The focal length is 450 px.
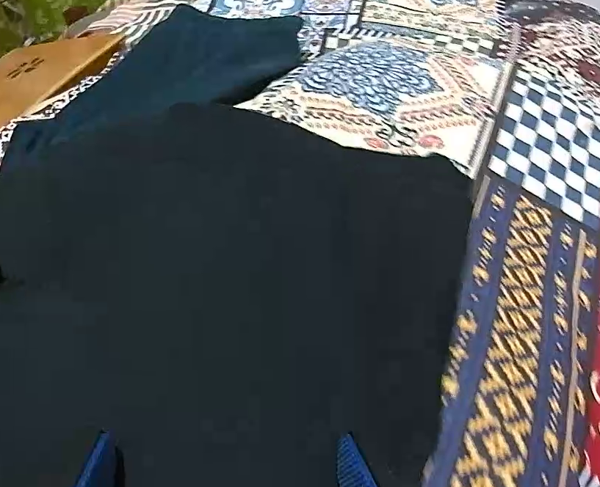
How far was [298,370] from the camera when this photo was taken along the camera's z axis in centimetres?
12.2

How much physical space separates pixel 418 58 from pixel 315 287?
25.3cm

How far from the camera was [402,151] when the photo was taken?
0.264m

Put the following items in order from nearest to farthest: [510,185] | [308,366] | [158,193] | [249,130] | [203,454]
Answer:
[203,454]
[308,366]
[158,193]
[249,130]
[510,185]

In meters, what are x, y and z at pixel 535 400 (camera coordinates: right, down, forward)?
(0.096, 0.056, 0.155)

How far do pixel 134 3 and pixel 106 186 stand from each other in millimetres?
953

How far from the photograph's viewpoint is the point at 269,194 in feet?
0.575

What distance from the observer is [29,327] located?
0.131 metres

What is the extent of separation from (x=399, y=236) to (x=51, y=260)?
0.131m

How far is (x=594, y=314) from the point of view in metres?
0.209

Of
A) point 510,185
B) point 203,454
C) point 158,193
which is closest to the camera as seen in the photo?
point 203,454

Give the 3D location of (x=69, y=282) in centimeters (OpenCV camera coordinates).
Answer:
(-8.1, 1.2, 14.7)

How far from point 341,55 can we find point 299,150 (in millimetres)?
163

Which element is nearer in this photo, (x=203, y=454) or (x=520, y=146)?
(x=203, y=454)

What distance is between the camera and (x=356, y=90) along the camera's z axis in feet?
0.964

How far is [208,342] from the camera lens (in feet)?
0.420

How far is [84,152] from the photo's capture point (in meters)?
0.206

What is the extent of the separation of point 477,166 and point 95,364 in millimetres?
239

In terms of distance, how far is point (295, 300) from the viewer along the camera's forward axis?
13.9 cm

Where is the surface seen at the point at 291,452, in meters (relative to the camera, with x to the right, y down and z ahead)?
(-0.001, 0.052, 0.105)

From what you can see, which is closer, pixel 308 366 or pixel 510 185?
pixel 308 366

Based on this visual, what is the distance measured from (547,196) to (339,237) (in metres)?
0.177

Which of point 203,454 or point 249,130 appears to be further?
point 249,130
